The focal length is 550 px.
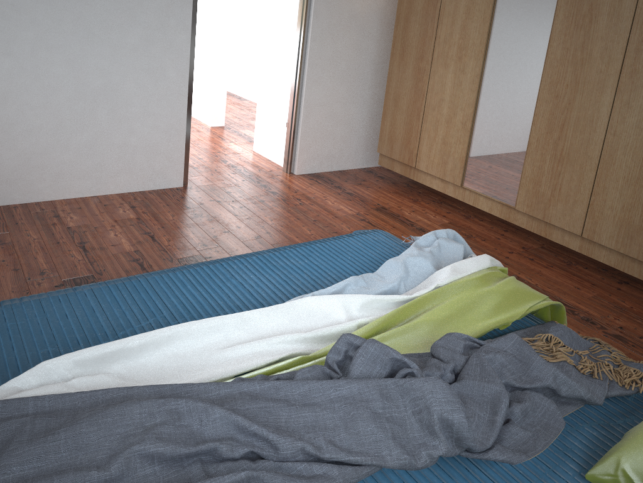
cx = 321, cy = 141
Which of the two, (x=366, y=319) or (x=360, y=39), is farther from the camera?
(x=360, y=39)

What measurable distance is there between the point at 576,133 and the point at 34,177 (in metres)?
3.15

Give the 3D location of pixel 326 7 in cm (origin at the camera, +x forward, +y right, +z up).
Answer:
(413, 4, 101)

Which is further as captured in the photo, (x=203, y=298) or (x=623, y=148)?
(x=623, y=148)

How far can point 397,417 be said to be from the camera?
122cm

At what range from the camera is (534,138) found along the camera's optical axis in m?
3.29

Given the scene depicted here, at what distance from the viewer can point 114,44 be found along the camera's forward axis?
3.31 m

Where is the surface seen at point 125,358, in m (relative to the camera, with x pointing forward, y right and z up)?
(1.43, -0.51, -0.57)

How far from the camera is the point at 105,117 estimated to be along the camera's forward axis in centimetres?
339

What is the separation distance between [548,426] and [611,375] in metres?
0.36

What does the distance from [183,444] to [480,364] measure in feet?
2.57

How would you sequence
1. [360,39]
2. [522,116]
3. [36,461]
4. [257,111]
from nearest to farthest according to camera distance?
[36,461]
[522,116]
[360,39]
[257,111]

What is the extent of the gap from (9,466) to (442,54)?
340 centimetres

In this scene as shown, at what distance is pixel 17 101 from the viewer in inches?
122

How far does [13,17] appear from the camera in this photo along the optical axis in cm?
297

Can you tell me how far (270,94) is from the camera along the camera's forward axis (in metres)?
4.65

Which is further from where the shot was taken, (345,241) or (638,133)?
(638,133)

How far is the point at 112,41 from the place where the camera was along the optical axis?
3301 mm

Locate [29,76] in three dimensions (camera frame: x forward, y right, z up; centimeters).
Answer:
(309, -164, 37)

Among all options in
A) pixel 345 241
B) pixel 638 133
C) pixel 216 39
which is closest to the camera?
pixel 345 241

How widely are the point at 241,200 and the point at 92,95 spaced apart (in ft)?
3.75

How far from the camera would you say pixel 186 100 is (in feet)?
12.1

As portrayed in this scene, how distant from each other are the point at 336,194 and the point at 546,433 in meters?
2.76
